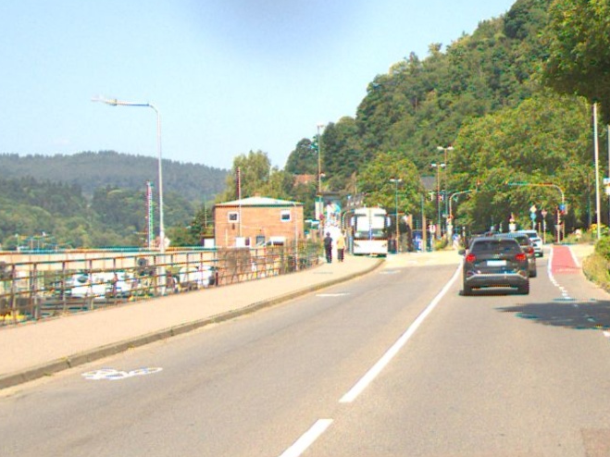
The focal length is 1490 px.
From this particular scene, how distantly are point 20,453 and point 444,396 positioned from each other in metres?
4.63

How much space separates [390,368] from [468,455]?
26.0 feet

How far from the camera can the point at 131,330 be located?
1075 inches

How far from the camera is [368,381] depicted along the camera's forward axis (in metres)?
16.7

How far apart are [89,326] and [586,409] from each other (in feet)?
53.0

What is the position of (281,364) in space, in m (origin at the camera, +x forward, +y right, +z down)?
(20.08, -0.29, 1.71)

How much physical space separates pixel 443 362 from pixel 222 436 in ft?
24.3

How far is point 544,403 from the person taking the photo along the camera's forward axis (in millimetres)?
13742

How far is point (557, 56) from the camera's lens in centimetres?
2733

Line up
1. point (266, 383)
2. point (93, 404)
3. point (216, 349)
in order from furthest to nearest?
point (216, 349)
point (266, 383)
point (93, 404)

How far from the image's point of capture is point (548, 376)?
1668cm

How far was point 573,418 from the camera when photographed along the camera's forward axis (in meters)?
12.4

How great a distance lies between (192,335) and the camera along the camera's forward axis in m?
28.0

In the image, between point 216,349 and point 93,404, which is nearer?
point 93,404

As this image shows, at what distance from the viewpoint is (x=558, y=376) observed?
16694mm

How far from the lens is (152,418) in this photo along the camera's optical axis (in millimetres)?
14214

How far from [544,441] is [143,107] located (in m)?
33.6

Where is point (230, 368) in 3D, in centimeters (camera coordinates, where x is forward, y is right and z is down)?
(1935, -92, 170)

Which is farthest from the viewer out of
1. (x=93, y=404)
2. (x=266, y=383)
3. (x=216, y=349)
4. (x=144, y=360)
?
(x=216, y=349)

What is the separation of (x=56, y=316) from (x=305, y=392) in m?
15.6

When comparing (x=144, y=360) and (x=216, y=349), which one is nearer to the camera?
(x=144, y=360)

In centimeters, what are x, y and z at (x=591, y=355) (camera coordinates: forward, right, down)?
(1967, 379, 162)
